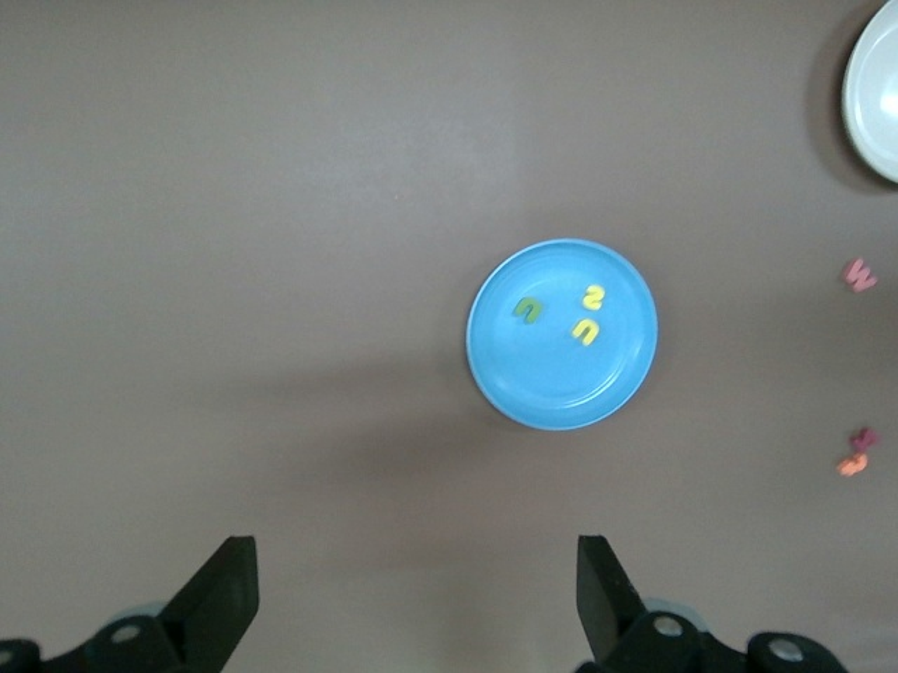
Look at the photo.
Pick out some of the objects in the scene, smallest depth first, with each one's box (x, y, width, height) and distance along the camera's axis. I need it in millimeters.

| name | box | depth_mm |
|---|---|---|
| yellow letter | [582, 285, 23, 25] | 567 |
| yellow letter | [571, 318, 28, 28] | 574 |
| blue plate | [467, 240, 191, 190] | 574 |

